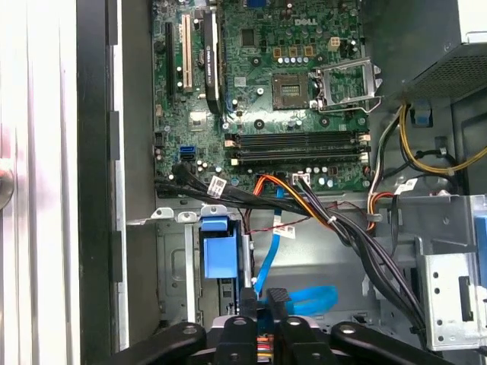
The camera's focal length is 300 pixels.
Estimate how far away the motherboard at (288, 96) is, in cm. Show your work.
Physical size ≈ 24.3 cm
Endpoints: (154, 96), (373, 96)
Apparent size = 373 - 154 = 219 px
Depth = focal length · physical size / apparent size = 300 · 24.3 / 219 = 33.3 cm
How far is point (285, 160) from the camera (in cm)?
32.6
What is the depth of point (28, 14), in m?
0.374
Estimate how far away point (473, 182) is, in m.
0.326
